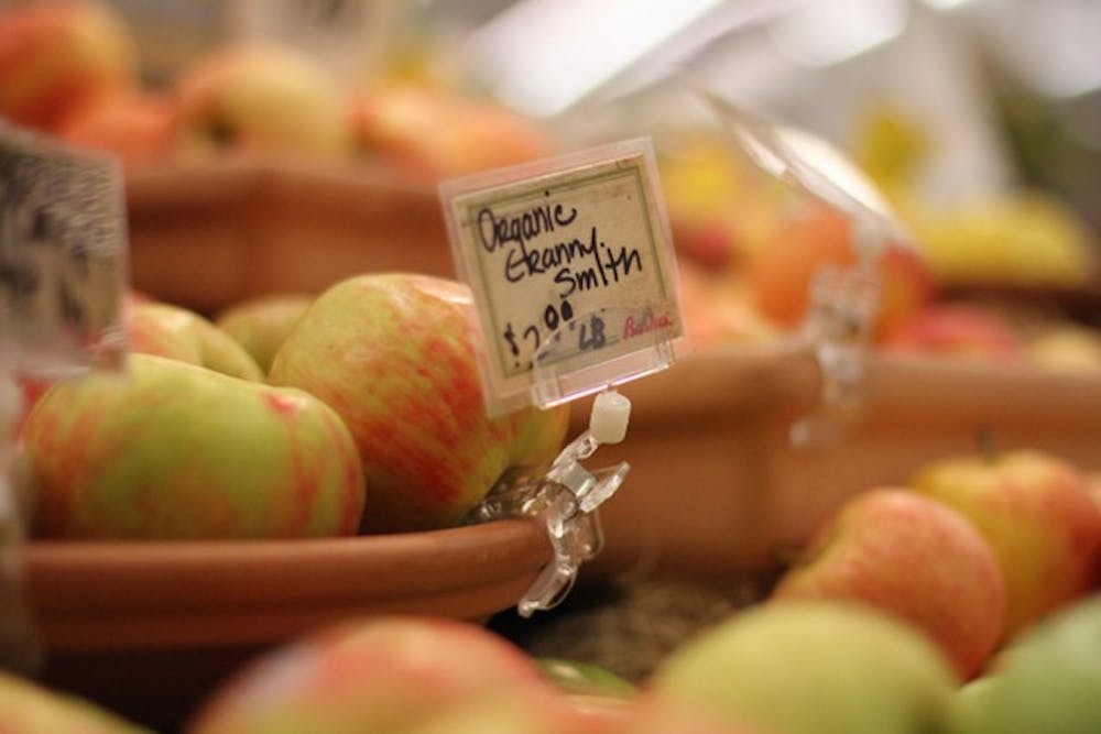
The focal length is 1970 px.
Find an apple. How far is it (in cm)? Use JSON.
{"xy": [188, 457], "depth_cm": 41.9}
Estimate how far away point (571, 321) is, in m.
0.475
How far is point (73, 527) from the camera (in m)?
0.420
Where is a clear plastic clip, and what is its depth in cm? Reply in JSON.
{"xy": [840, 342], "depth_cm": 66.8}
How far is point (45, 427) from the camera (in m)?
0.430
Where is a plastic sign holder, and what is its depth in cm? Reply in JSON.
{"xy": [566, 320], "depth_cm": 47.4}
